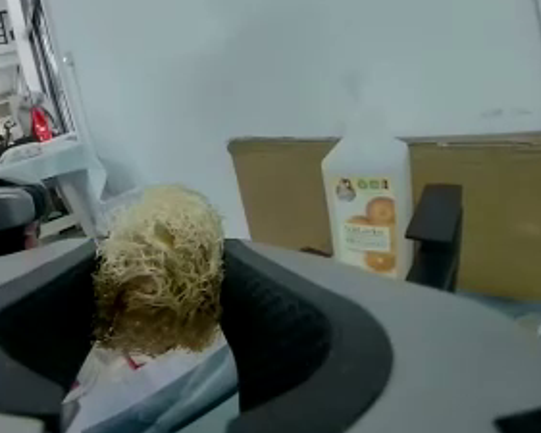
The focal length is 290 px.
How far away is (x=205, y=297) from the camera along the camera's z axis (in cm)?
9.5

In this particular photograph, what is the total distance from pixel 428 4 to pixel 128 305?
1.438 feet

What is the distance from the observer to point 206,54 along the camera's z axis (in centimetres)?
58.4

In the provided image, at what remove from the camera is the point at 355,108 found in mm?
446

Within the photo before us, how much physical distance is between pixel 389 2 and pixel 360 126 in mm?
185

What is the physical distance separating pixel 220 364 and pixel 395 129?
1.335 ft

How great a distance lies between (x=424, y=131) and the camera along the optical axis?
401 mm

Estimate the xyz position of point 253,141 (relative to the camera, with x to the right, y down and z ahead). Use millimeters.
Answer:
(-32, -154, 609)

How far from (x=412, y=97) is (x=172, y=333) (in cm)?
42.1

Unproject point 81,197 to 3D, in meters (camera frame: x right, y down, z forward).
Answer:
(-0.782, -0.033, 1.086)

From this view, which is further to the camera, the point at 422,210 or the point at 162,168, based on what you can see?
the point at 162,168

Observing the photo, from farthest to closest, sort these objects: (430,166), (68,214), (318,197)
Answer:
1. (68,214)
2. (318,197)
3. (430,166)

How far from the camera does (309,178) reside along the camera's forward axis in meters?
0.550

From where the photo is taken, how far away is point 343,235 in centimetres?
40.2

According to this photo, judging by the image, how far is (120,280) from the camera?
0.081 m

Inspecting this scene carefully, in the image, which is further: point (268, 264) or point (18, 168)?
point (18, 168)

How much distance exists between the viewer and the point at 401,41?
0.354 m

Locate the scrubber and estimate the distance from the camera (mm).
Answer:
[160, 270], 83 mm
